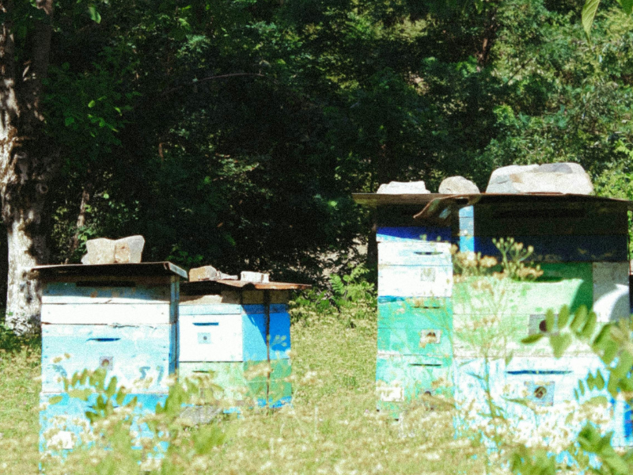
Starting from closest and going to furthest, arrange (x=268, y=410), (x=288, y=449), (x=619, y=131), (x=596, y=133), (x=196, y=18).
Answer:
1. (x=288, y=449)
2. (x=268, y=410)
3. (x=196, y=18)
4. (x=619, y=131)
5. (x=596, y=133)

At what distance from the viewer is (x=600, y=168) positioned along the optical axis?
29.9 m

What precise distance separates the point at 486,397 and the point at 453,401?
0.55 metres

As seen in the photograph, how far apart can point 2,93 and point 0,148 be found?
82cm

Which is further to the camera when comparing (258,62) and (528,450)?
(258,62)

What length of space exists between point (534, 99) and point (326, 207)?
6.44 meters

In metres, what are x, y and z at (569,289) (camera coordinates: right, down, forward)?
(1.29, 0.27, 7.29)

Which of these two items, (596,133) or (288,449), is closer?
(288,449)

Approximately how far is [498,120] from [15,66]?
483 inches

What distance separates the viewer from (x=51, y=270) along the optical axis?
823cm

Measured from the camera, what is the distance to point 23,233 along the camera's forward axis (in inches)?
842

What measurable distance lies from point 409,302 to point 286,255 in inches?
838

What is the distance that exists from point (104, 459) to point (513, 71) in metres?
29.8

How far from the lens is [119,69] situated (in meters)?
24.9

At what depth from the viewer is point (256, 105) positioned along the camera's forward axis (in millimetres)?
29622

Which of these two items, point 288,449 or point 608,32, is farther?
point 608,32

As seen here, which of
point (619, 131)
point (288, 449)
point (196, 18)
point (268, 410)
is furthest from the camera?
point (619, 131)

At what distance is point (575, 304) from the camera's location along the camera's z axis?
7250mm

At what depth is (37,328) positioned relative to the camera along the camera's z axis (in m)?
20.7

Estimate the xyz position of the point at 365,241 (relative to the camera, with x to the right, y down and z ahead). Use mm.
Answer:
(1114, 98, 32066)

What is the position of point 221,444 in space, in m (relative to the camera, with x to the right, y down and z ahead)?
(-0.26, 0.56, 3.84)

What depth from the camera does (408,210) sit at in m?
9.64

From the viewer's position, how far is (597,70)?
32.6m
